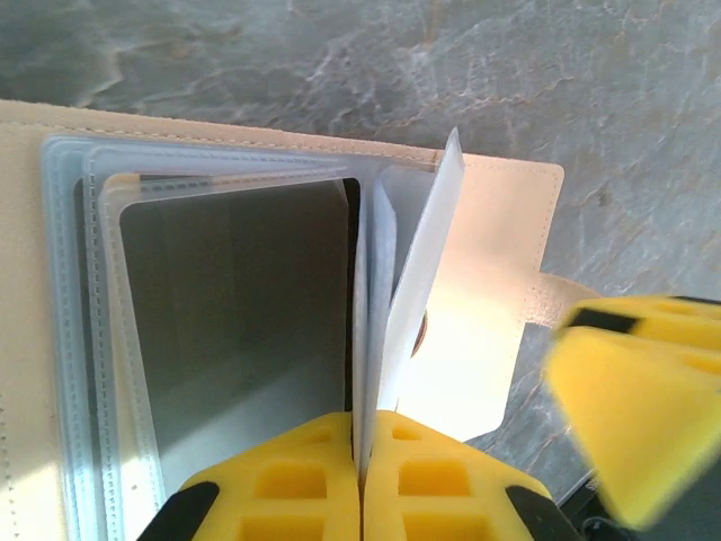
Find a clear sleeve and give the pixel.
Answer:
(426, 282)

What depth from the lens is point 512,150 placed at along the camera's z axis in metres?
0.154

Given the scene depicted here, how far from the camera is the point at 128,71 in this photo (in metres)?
0.078

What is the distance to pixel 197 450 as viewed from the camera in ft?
0.350

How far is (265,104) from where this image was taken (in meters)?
0.095

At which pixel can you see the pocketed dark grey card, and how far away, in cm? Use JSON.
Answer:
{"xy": [237, 304], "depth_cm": 10.2}

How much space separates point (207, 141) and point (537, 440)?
24.8 cm

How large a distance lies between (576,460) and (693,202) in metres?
0.197

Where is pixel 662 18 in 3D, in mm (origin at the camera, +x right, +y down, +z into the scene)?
(134, -110, 191)

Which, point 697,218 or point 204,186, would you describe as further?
point 697,218

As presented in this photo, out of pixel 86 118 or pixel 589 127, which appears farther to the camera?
pixel 589 127

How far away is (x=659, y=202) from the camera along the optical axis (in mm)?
259

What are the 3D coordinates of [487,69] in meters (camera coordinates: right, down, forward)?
(0.040, -0.061, 0.134)

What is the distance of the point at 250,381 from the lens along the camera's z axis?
0.364 feet

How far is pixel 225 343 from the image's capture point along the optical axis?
10.3 centimetres

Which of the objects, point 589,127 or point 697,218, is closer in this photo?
point 589,127

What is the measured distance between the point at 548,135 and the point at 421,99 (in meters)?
0.070

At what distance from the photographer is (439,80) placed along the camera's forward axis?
0.124 meters
